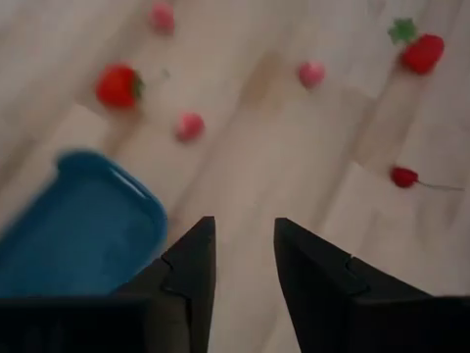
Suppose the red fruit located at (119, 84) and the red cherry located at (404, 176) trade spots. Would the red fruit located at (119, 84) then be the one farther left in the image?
no
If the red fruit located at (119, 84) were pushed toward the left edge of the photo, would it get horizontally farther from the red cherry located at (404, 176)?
yes
